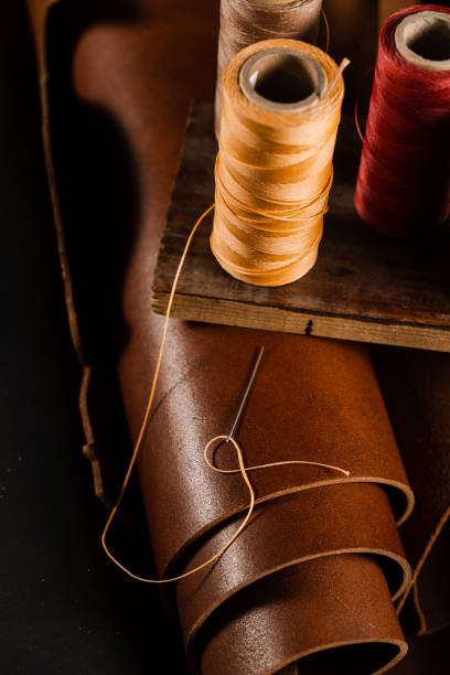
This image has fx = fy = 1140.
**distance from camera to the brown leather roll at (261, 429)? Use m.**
0.521

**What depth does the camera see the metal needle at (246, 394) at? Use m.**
0.530

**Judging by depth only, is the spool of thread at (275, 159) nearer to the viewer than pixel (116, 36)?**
Yes.

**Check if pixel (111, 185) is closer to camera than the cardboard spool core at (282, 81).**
No.

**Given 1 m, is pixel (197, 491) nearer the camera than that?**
Yes.

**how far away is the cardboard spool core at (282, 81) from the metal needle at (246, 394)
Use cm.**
14.3

